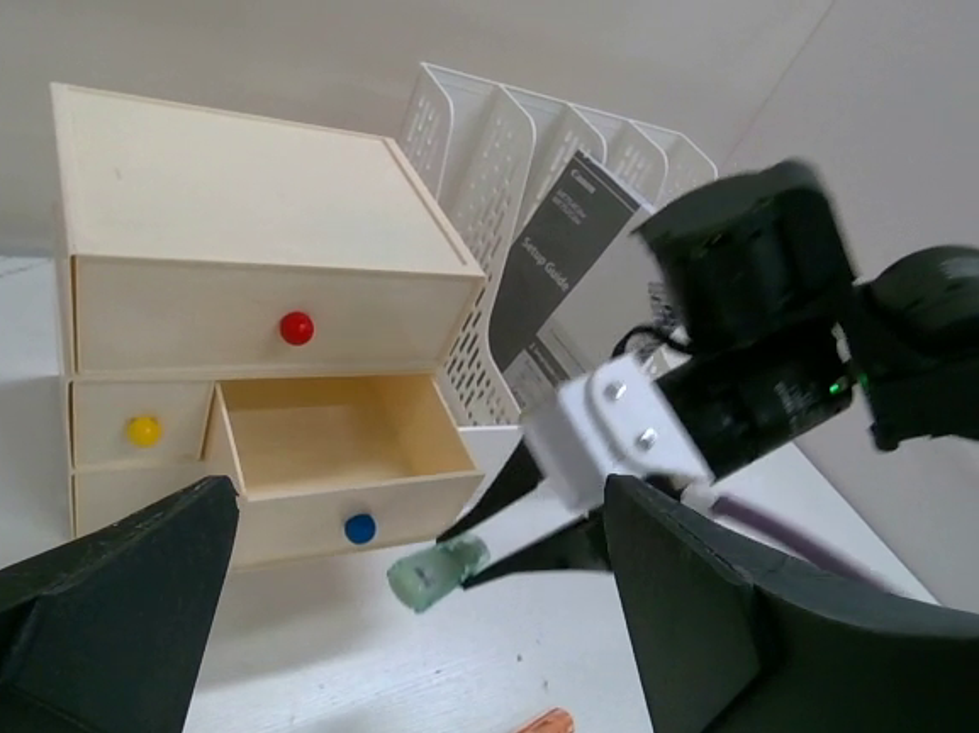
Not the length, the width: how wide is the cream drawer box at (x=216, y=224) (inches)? 8.9
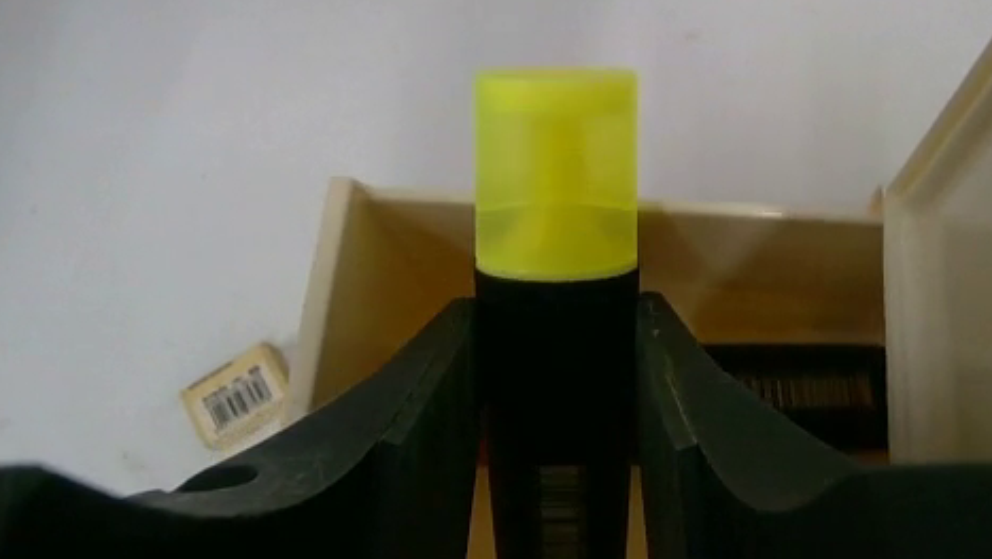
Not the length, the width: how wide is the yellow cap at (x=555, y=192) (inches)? 1.0
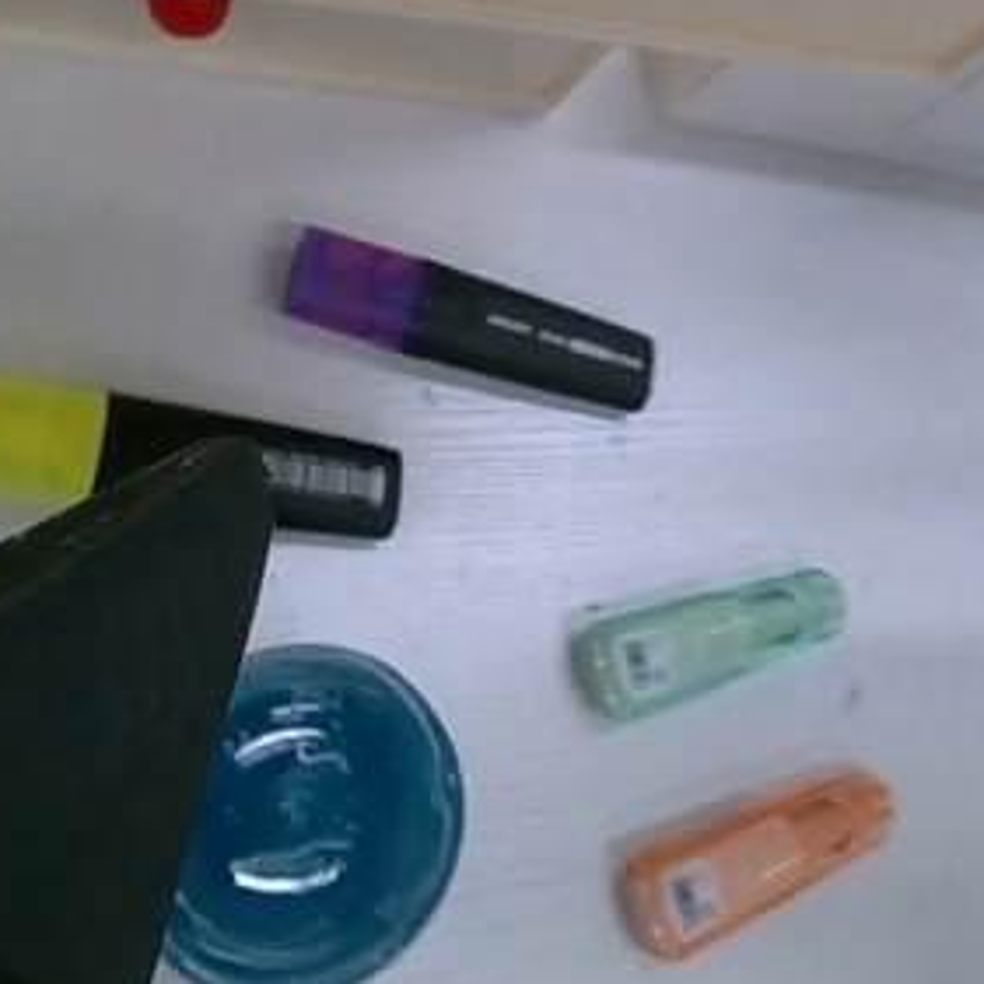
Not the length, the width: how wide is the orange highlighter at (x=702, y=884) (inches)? 1.0
